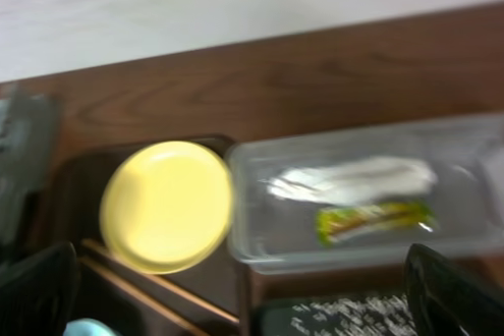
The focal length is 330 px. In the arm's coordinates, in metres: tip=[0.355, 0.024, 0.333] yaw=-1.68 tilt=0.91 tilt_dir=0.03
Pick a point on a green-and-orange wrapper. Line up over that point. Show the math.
Green-and-orange wrapper: pixel (373, 219)
Where the gripper would land: (289, 307)
Error right in the picture: about 0.108 m
Error up in the picture: about 0.096 m
Picture right, in the arm's axes = (cos(yaw), sin(yaw)) = (cos(-1.68), sin(-1.68)) = (-0.109, -0.994)
Picture up, in the arm's axes = (-sin(yaw), cos(yaw)) = (0.994, -0.109)
Move = error right * picture right + error up * picture up = 0.108 * (-0.109, -0.994) + 0.096 * (0.994, -0.109) = (0.084, -0.118) m
Target = tip + move = (0.355, 0.024) + (0.084, -0.118) = (0.439, -0.094) m
Distance to move = sqrt(0.084^2 + (-0.118)^2) = 0.145 m
Lined up before moving (within 0.02 m)? 0.145 >= 0.02, so no
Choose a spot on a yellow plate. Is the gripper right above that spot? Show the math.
Yellow plate: pixel (168, 206)
Where the gripper would land: (289, 307)
Error right in the picture: about -0.161 m
Error up in the picture: about 0.133 m
Picture right, in the arm's axes = (cos(yaw), sin(yaw)) = (cos(-1.68), sin(-1.68)) = (-0.109, -0.994)
Picture up, in the arm's axes = (-sin(yaw), cos(yaw)) = (0.994, -0.109)
Move = error right * picture right + error up * picture up = -0.161 * (-0.109, -0.994) + 0.133 * (0.994, -0.109) = (0.150, 0.146) m
Target = tip + move = (0.355, 0.024) + (0.150, 0.146) = (0.505, 0.170) m
Distance to move = sqrt(0.150^2 + 0.146^2) = 0.209 m
Lined up (within 0.02 m)? 0.209 >= 0.02, so no
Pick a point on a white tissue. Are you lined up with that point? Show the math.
White tissue: pixel (351, 181)
Where the gripper would land: (289, 307)
Error right in the picture: about 0.090 m
Error up in the picture: about 0.145 m
Picture right, in the arm's axes = (cos(yaw), sin(yaw)) = (cos(-1.68), sin(-1.68)) = (-0.109, -0.994)
Picture up, in the arm's axes = (-sin(yaw), cos(yaw)) = (0.994, -0.109)
Move = error right * picture right + error up * picture up = 0.090 * (-0.109, -0.994) + 0.145 * (0.994, -0.109) = (0.134, -0.105) m
Target = tip + move = (0.355, 0.024) + (0.134, -0.105) = (0.489, -0.081) m
Distance to move = sqrt(0.134^2 + (-0.105)^2) = 0.170 m
Lined up (within 0.02 m)? 0.170 >= 0.02, so no
